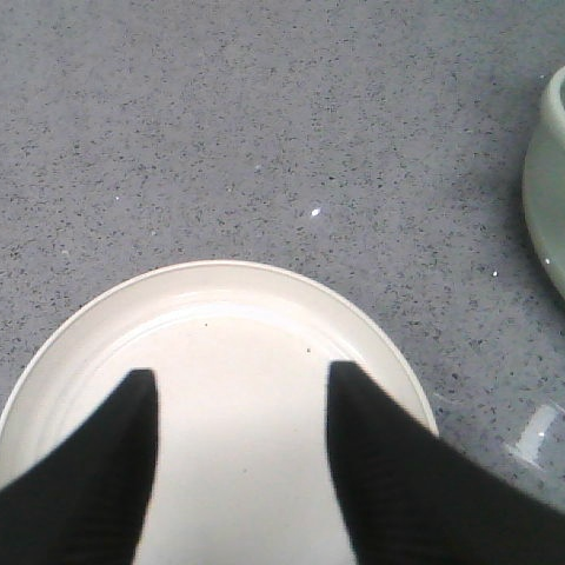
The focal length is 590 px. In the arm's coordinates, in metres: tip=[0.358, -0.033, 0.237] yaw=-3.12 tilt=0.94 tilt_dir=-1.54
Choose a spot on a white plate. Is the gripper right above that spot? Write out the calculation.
White plate: pixel (239, 340)
Spot straight below the gripper: (239, 524)
Offset right in the picture ≈ 0.001 m
Offset up in the picture ≈ 0.087 m
Picture right, in the arm's axes = (cos(yaw), sin(yaw)) = (cos(-3.12), sin(-3.12)) = (-1.000, -0.022)
Picture up, in the arm's axes = (-sin(yaw), cos(yaw)) = (0.022, -1.000)
Move = offset right × picture right + offset up × picture up = 0.001 × (-1.000, -0.022) + 0.087 × (0.022, -1.000) = (0.001, -0.087) m
Target = tip + move = (0.358, -0.033) + (0.001, -0.087) = (0.359, -0.120) m
Distance to move = √(0.001² + (-0.087)²) = 0.087 m
Lined up (within 0.02 m)? 0.087 ≥ 0.02, so no
